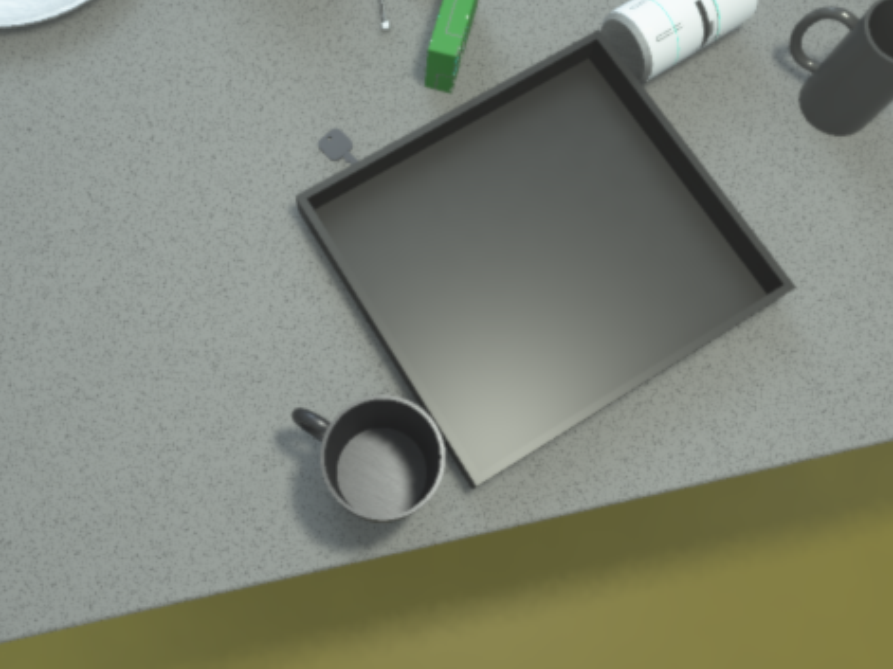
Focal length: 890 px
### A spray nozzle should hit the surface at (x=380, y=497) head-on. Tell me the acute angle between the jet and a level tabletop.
About 90°

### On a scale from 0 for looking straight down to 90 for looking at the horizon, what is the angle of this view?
About 16°

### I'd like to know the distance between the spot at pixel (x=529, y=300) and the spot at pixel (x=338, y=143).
About 21.5 cm

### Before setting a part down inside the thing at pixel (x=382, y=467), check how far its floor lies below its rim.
About 9.8 cm

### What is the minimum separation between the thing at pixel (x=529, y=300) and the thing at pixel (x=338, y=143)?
About 0.6 cm

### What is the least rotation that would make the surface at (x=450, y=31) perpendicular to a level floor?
About 90°

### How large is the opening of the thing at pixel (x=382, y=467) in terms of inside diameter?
About 8.0 cm

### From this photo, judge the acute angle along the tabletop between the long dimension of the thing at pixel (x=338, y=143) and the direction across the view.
About 46°

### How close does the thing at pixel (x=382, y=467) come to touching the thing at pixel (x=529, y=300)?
About 1.3 cm

